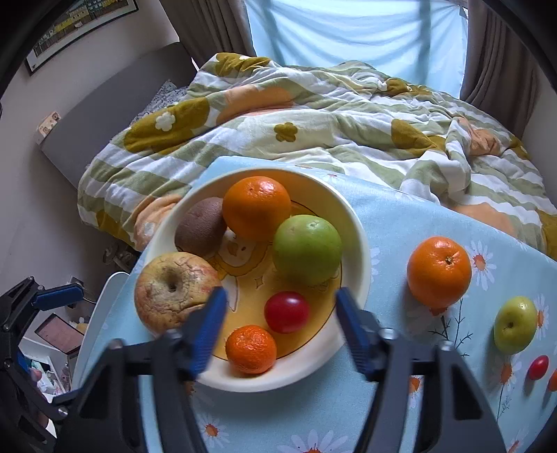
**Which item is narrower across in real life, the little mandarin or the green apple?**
little mandarin

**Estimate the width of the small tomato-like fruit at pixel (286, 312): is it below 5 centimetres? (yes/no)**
yes

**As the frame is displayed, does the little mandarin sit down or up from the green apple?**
down

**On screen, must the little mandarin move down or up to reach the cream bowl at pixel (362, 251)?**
up

